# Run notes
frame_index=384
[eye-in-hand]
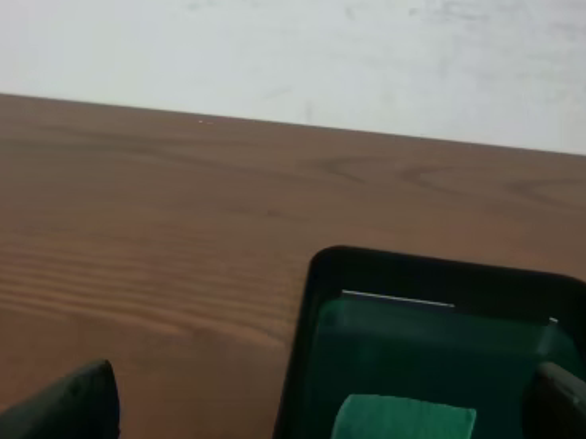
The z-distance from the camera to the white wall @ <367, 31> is 53.3 cm.
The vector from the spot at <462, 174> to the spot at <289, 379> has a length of 33.5 cm.
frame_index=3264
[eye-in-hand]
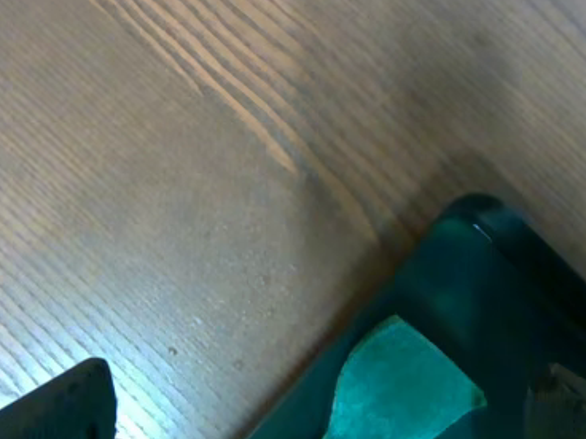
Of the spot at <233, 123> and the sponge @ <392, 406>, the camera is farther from the spot at <233, 123>.
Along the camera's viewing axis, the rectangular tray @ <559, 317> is 30.4 cm out.
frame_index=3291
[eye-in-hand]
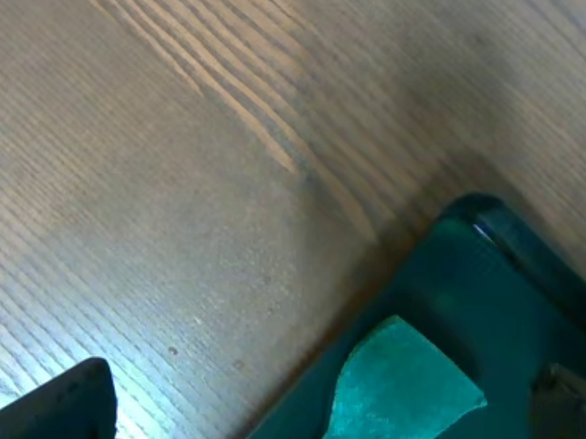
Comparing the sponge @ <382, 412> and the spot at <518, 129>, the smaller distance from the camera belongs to the sponge @ <382, 412>.
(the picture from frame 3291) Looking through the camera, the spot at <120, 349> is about 28.0 cm away.
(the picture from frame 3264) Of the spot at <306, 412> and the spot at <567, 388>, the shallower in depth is the spot at <567, 388>.
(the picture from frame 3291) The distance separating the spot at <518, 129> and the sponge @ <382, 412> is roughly 19.5 cm.
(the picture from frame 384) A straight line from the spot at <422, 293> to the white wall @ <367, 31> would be 30.9 cm long.
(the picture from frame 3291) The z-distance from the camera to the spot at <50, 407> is 7.7 cm.
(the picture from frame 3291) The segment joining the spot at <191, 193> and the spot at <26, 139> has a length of 9.4 cm.
